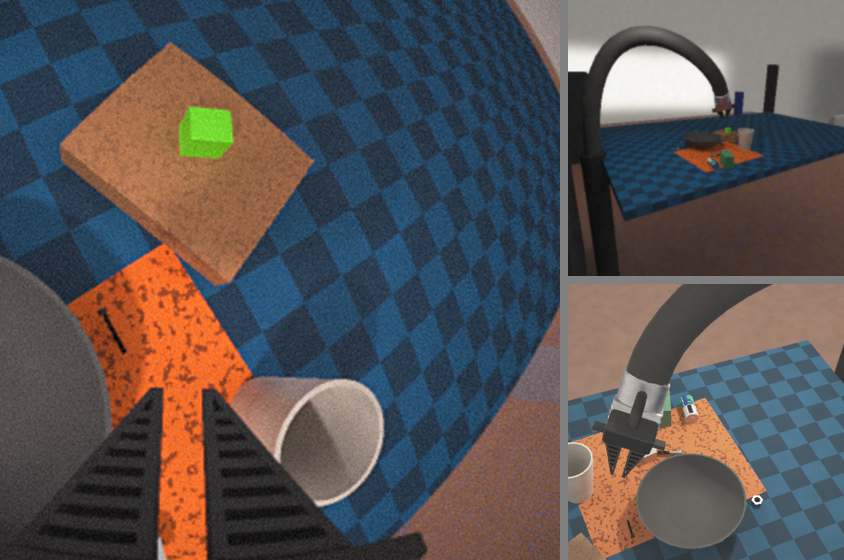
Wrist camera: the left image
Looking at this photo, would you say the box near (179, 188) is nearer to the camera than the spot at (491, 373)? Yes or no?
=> yes
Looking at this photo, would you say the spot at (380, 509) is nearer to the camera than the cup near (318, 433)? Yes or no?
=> no
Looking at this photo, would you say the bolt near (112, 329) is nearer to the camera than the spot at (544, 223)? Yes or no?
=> yes
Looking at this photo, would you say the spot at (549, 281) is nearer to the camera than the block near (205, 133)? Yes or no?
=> no
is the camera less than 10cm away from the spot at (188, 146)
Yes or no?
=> no
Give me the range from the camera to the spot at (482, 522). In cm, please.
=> 167
